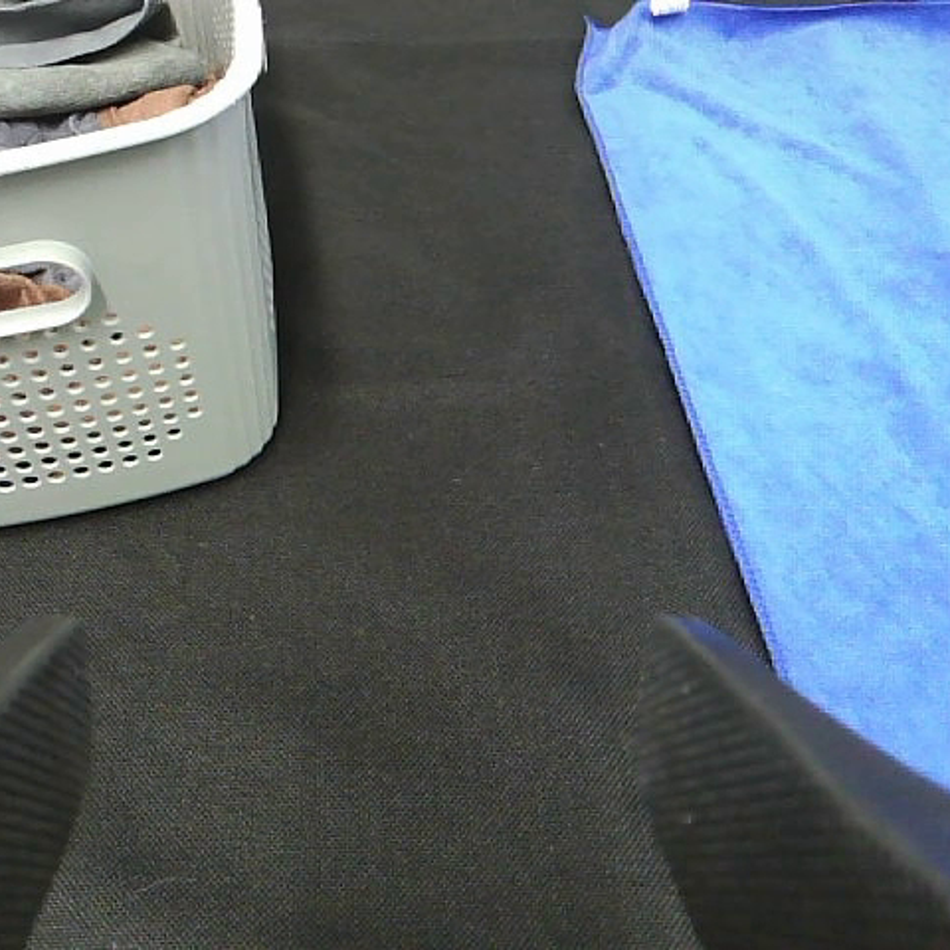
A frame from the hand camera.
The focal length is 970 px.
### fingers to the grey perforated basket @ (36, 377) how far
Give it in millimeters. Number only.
276

